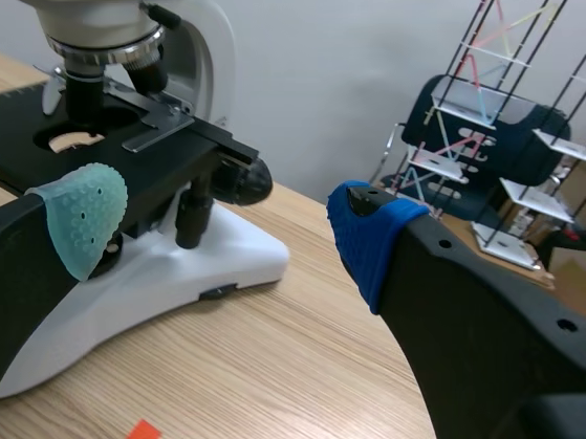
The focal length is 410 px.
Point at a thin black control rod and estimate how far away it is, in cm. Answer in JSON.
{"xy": [190, 220], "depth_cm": 33.5}
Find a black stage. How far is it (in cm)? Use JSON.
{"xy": [9, 130], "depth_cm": 24.3}
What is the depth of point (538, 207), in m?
1.055
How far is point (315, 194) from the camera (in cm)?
157.3
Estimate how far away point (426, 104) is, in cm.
120.9
